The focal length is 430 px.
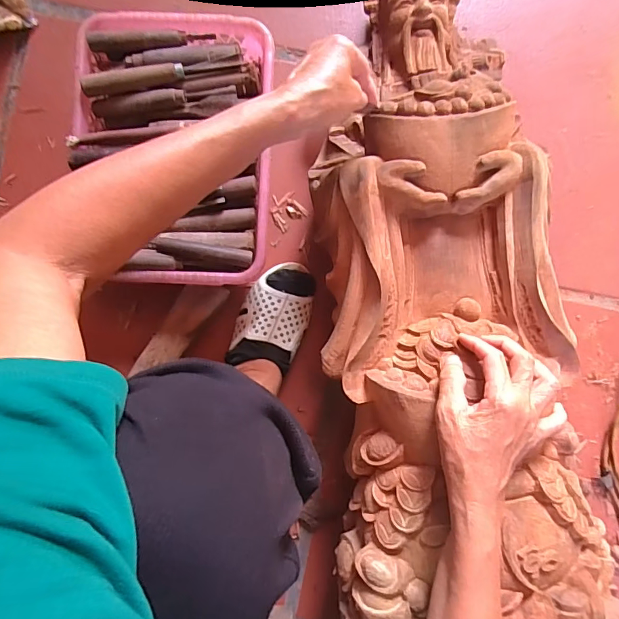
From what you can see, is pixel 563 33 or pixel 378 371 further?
pixel 563 33

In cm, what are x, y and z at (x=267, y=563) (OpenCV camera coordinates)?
(-1.5, 9.0, 15.3)

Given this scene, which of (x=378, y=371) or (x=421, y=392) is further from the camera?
(x=378, y=371)

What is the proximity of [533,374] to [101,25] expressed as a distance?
61.0 cm

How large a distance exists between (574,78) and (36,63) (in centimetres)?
74.2

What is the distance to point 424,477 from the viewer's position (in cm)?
40.6

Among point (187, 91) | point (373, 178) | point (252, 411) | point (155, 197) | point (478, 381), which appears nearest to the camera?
point (252, 411)

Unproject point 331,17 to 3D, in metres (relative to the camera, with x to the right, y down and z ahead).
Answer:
(0.031, -0.406, 0.598)

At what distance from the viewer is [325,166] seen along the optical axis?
1.657 feet

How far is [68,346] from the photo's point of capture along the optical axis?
0.648 feet

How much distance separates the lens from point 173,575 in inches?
5.18

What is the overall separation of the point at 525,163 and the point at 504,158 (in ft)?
0.091

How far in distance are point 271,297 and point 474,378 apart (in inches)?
10.69

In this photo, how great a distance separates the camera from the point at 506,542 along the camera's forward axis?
0.377 meters

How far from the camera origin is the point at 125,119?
52.3cm

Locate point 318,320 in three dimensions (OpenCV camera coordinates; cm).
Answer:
(1.3, 1.5, 59.4)

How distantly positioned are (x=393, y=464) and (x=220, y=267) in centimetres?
29.7

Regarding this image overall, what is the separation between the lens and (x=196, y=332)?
565 mm

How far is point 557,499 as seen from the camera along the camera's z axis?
1.296ft

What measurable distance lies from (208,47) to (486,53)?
1.099 ft

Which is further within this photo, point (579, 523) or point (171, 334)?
point (171, 334)

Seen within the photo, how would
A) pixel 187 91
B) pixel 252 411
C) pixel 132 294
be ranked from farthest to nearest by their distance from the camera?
pixel 132 294, pixel 187 91, pixel 252 411

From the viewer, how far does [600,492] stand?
0.579 metres
